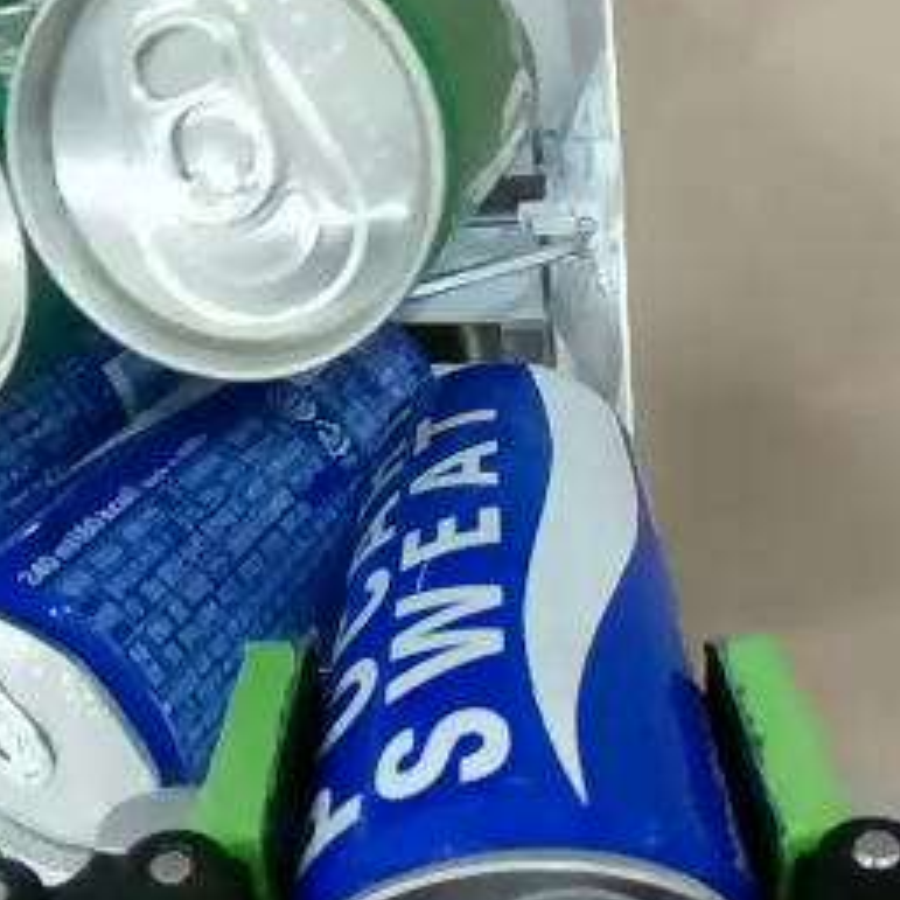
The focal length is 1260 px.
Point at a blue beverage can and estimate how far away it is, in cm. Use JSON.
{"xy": [513, 859], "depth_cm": 10.2}
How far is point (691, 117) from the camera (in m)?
0.268
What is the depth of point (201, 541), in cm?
18.7
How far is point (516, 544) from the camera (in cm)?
15.2
